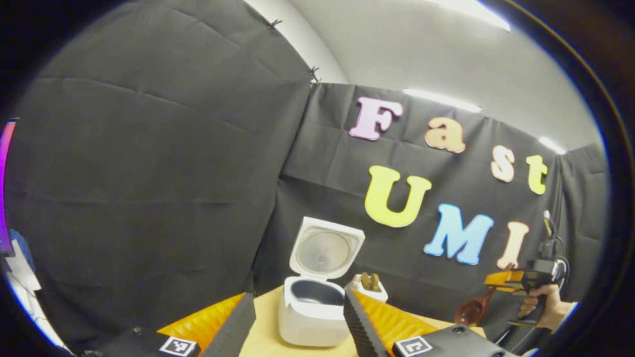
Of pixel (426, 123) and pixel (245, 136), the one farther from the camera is pixel (426, 123).
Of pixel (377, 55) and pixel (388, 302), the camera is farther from pixel (377, 55).
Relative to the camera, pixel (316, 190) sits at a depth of 1.22 m.
